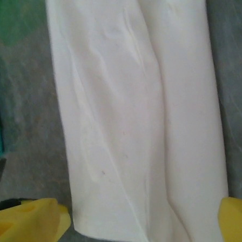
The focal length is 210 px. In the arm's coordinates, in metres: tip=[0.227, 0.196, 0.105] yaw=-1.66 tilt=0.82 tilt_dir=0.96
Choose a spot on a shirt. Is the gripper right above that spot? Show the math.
Shirt: at (135, 108)
Spot straight below the gripper: (216, 168)
Error right in the picture ≈ -0.073 m
Error up in the picture ≈ 0.046 m
Picture right, in the arm's axes = (cos(yaw), sin(yaw)) = (cos(-1.66), sin(-1.66)) = (-0.089, -0.996)
Picture up, in the arm's axes = (-sin(yaw), cos(yaw)) = (0.996, -0.089)
Move = error right × picture right + error up × picture up = -0.073 × (-0.089, -0.996) + 0.046 × (0.996, -0.089) = (0.052, 0.069) m
New position = tip + move = (0.227, 0.196) + (0.052, 0.069) = (0.279, 0.265) m
Distance to move = √(0.052² + 0.069²) = 0.086 m
Lined up (within 0.02 m)? 0.086 ≥ 0.02, so no
